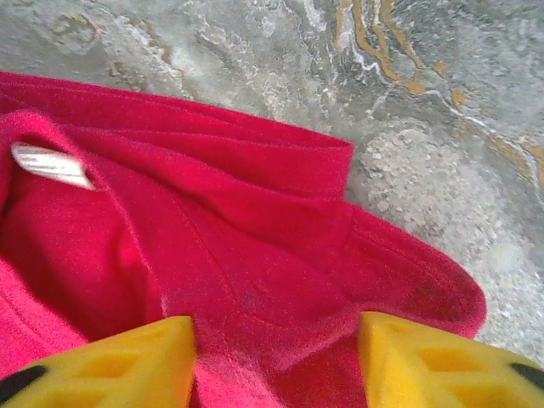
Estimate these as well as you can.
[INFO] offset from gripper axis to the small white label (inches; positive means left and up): 3.1, 1.4
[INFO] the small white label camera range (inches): 4.5
